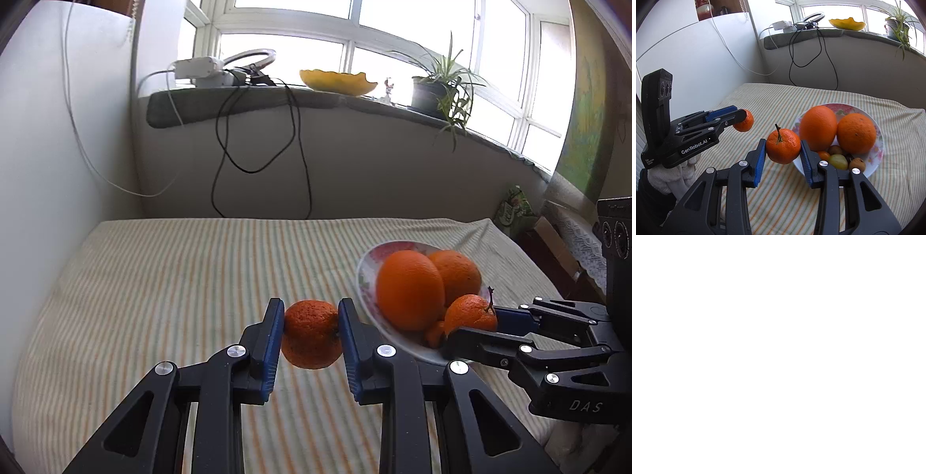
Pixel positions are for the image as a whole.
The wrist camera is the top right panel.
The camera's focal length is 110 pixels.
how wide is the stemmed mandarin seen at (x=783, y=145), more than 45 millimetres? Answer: No.
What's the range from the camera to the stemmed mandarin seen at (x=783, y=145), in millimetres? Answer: Somewhere near 99 millimetres.
